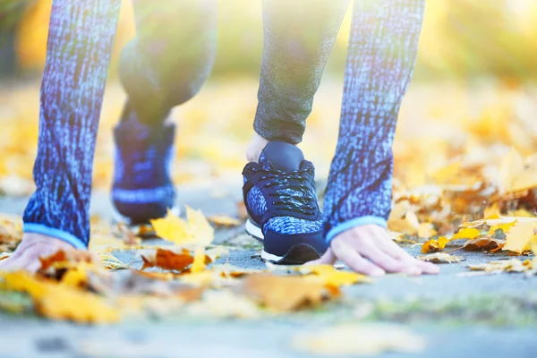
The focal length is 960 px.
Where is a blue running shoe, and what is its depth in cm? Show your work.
Location: (284, 205)
Endpoints: (271, 141), (296, 264)
Size in the image = sqrt((296 - 271)^2 + (264 - 141)^2) = 126 px
Physical size: about 18.3 cm
Depth = focal length * physical size / size in the image = 960 * 18.3 / 126 = 139.4 cm
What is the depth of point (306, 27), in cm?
141.3
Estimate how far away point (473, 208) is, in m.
1.685
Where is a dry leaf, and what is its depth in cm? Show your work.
Location: (359, 340)
Endpoints: (292, 342), (423, 340)
Size in the image = sqrt((423 - 292)^2 + (342 - 340)^2) = 131 px
Physical size: about 12.3 cm
Depth = focal length * physical size / size in the image = 960 * 12.3 / 131 = 90.1 cm
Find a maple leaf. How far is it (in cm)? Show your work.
Location: (286, 291)
Endpoints: (242, 287), (337, 294)
Size in the image = sqrt((337 - 242)^2 + (294 - 287)^2) = 95 px
Physical size: about 10.0 cm
Depth = focal length * physical size / size in the image = 960 * 10.0 / 95 = 101.1 cm
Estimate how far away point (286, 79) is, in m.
1.471
